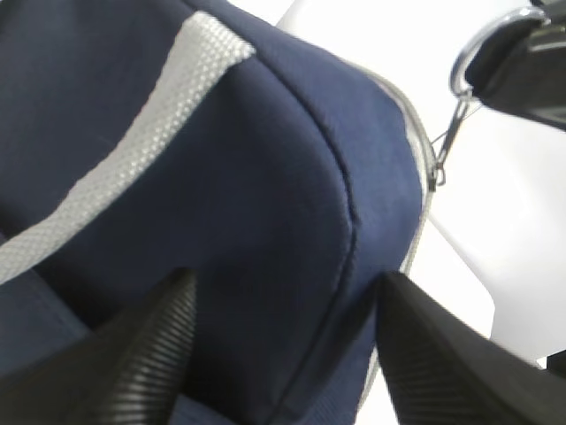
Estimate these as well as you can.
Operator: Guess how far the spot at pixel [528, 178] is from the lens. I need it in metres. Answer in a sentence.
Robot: The camera sees the spot at pixel [528, 178] at a depth of 0.634 m.
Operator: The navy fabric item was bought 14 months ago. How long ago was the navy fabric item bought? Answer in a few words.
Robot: 14 months ago
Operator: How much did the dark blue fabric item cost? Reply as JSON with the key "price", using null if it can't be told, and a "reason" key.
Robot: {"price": null, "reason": "The photo doesn't show what the fabric item cost."}
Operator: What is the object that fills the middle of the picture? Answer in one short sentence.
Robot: It is a dark blue fabric item with light-coloured edging.
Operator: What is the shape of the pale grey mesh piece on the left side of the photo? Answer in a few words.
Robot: A long, narrow strip
